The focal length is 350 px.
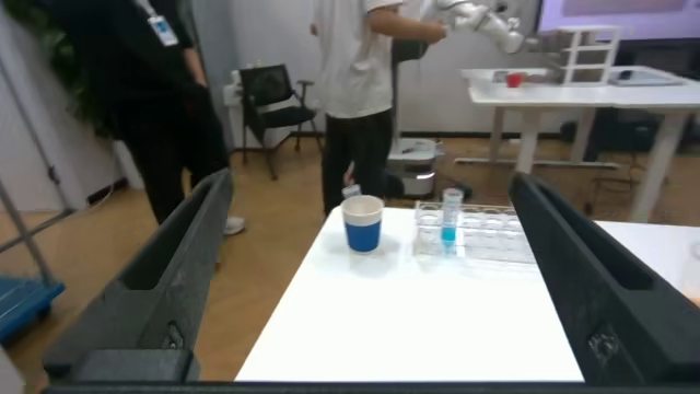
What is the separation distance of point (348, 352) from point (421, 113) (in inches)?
131.26

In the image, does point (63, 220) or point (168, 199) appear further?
point (63, 220)

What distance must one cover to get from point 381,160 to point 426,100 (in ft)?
6.875

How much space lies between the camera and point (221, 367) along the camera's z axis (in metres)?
1.278

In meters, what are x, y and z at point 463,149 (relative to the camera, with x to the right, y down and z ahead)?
(1.087, -0.423, 3.221)

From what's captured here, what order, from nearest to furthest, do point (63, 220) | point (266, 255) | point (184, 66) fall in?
point (184, 66) < point (266, 255) < point (63, 220)

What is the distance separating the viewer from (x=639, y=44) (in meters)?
2.537

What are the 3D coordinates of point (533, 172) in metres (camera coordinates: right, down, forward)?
(1.430, -0.177, 2.659)

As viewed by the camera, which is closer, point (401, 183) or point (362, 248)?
point (362, 248)

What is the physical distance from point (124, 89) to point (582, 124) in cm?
290.4

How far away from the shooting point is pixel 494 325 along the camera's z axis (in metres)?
0.502

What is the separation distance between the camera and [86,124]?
2612 millimetres

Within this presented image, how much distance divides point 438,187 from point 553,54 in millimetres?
1055

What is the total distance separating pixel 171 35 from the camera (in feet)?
4.790

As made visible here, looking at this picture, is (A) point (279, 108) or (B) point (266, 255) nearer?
(B) point (266, 255)

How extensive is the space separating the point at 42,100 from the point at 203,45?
1244 millimetres

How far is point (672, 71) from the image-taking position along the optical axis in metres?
2.743

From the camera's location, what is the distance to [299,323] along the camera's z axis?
0.528m

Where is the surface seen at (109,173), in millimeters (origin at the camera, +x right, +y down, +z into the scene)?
(-1872, -178, 2801)

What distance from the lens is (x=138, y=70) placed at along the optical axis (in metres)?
1.429

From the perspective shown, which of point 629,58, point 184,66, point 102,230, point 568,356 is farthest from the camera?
point 629,58

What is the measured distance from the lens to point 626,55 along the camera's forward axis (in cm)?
269.9

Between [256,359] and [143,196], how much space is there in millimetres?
2616
